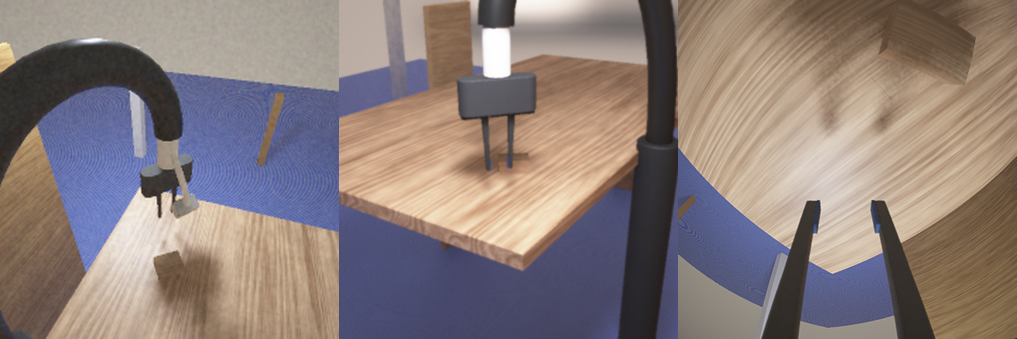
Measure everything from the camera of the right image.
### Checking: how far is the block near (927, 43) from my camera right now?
7.5 centimetres

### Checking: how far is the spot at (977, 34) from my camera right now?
8.4 centimetres

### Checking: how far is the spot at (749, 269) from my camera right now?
190.8 centimetres

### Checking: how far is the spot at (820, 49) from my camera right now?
9.8 centimetres

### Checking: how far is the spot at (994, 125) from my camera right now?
12.3 centimetres

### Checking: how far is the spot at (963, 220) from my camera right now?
45.1 centimetres

